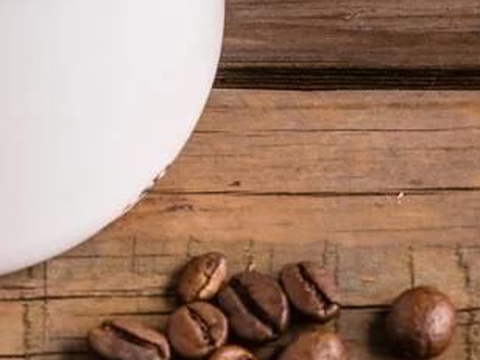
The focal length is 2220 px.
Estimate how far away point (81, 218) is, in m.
0.309
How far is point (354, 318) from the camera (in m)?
0.327
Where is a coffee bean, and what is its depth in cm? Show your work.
Pixel: (130, 345)
Opposite edges: (89, 332), (170, 356)
Span in pixels = sqrt((170 - 89)^2 + (356 - 332)^2) = 84 px
Actual span ≈ 1.2 cm
Depth = focal length * actual span / span in pixels = 2220 * 1.2 / 84 = 31.7 cm
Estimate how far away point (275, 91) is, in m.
0.343
